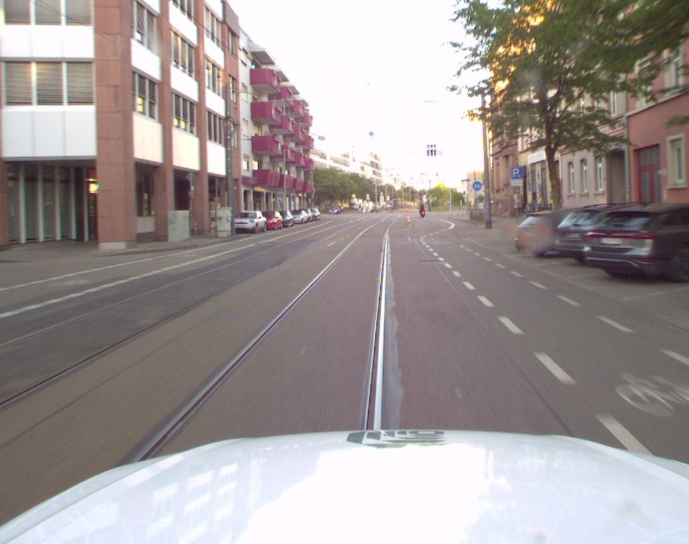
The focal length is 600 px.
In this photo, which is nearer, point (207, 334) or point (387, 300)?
point (207, 334)

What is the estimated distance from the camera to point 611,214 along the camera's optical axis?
38.4ft

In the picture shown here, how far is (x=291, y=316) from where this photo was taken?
8.47m

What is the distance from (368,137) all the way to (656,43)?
1035 inches

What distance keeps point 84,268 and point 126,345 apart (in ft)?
37.1

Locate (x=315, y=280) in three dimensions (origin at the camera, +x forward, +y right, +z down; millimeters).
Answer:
(12701, -584, 132)

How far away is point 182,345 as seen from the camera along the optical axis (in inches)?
273

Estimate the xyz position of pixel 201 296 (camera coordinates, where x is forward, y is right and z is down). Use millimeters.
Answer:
(11036, -2528, 386)

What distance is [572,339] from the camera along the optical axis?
6675 mm

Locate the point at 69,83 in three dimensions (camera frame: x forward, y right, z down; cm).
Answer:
(2535, -1149, -790)

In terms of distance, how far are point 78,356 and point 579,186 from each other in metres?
29.9

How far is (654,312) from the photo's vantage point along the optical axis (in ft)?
27.3

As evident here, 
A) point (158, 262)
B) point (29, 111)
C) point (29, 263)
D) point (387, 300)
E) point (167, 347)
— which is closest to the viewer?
point (167, 347)

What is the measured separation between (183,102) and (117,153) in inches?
378

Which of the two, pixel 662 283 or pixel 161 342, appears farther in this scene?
pixel 662 283

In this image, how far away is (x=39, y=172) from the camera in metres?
28.1

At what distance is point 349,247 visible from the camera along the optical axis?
2279cm

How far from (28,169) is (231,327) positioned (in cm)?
2467

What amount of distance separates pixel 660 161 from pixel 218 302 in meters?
19.5

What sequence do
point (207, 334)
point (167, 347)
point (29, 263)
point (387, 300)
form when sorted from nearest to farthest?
point (167, 347), point (207, 334), point (387, 300), point (29, 263)

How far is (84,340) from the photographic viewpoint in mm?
7577

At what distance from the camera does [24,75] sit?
25.2 metres

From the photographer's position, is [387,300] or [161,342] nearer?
[161,342]
